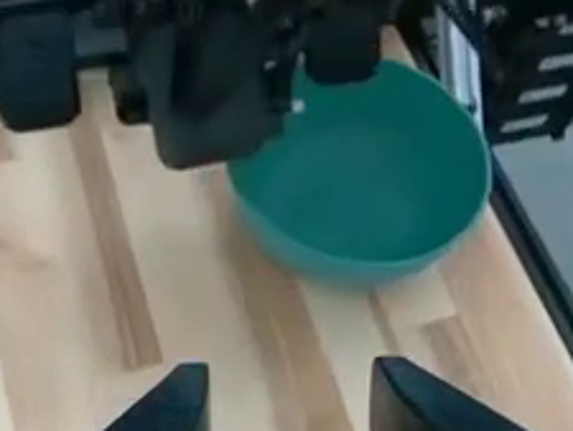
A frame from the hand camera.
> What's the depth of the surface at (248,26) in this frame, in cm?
around 35.4 cm
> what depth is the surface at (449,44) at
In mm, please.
around 575 mm
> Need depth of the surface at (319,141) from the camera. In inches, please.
around 20.7 in
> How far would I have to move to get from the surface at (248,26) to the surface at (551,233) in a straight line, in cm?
around 133.2 cm
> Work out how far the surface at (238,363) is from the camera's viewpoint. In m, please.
around 0.464 m
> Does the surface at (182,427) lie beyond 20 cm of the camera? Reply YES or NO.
NO
